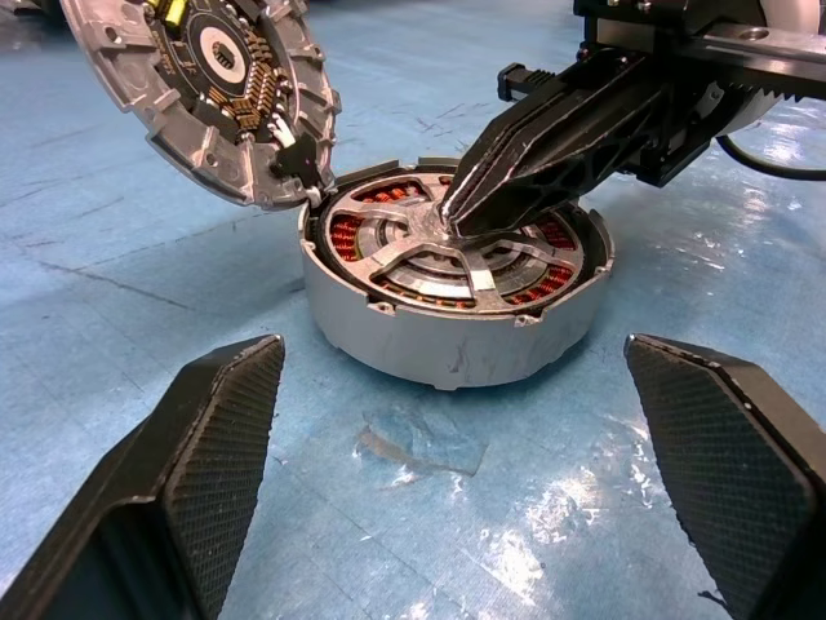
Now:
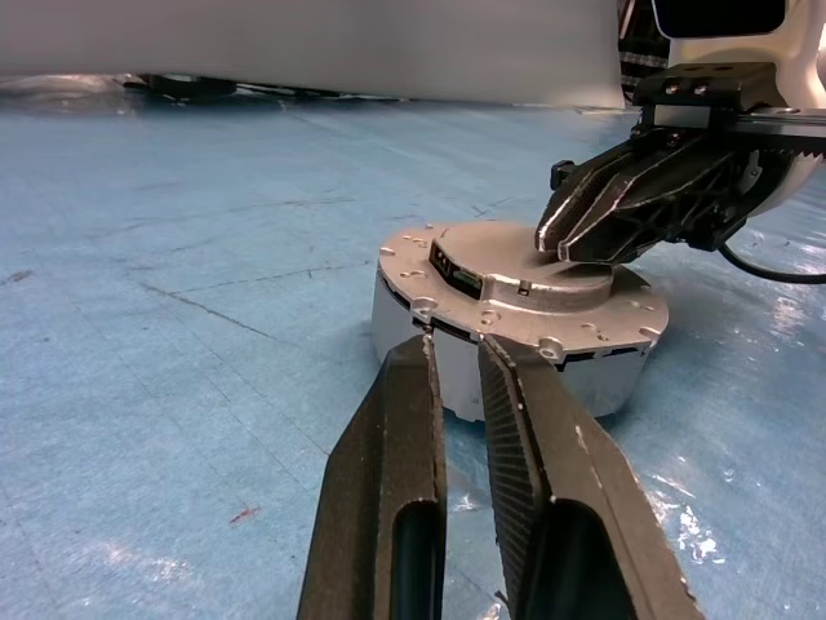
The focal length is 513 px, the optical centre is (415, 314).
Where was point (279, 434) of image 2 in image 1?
hidden
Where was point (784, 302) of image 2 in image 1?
[751, 195]
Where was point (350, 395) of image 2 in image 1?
hidden
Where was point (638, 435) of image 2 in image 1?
[590, 371]
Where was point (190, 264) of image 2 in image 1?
[98, 231]
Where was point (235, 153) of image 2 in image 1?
hidden
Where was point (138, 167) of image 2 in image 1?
[37, 116]
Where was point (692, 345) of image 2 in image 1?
[652, 258]
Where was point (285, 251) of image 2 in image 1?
[207, 201]
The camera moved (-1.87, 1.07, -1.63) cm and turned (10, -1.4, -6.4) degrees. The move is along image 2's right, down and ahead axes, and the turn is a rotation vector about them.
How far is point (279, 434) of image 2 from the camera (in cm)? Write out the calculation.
Same point in image 1: hidden, so can't triangulate
Depth by eye ≈ 14.1 cm
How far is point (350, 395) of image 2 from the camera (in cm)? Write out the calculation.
Same point in image 1: hidden, so can't triangulate
Depth by eye ≈ 15.9 cm
